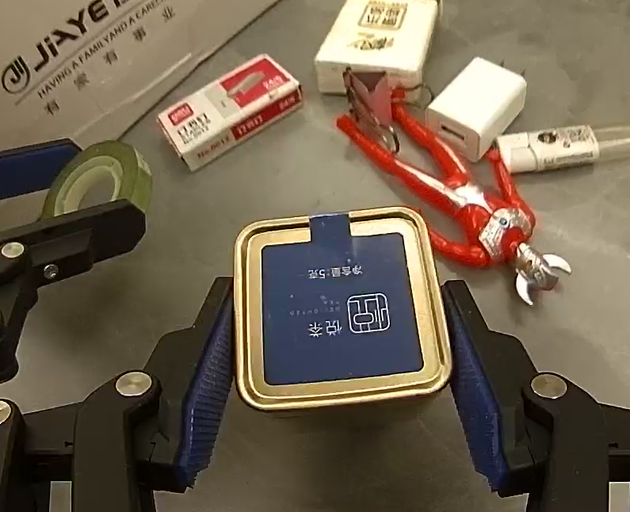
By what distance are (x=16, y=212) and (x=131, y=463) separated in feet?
0.734

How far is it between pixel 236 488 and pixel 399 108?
181 mm

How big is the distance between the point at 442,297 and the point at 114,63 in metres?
0.211

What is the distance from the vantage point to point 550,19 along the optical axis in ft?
0.816

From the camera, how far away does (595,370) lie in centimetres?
15.6

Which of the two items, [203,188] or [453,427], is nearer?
[453,427]

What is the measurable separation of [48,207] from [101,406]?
0.122 meters

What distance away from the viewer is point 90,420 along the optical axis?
0.246 feet

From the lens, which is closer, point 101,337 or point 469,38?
point 101,337

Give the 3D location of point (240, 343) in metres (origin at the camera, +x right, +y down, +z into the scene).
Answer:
(-0.017, 0.020, 0.110)

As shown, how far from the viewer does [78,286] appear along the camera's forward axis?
0.720ft

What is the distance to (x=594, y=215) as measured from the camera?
0.184 metres

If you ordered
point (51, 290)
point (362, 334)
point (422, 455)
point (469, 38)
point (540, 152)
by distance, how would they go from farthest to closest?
point (469, 38) → point (51, 290) → point (540, 152) → point (422, 455) → point (362, 334)

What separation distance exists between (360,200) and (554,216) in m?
0.085

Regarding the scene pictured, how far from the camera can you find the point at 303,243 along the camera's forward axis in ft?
0.393

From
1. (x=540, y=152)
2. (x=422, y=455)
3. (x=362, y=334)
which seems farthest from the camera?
(x=540, y=152)

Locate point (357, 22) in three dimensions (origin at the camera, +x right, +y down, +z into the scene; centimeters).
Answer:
(2.2, -12.2, 23.6)

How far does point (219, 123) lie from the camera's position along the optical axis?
0.231 meters

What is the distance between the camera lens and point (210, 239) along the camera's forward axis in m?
0.218

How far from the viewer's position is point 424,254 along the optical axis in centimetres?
11.5

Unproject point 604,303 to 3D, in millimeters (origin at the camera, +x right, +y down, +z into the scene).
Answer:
(111, 23, 166)

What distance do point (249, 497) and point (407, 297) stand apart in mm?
103
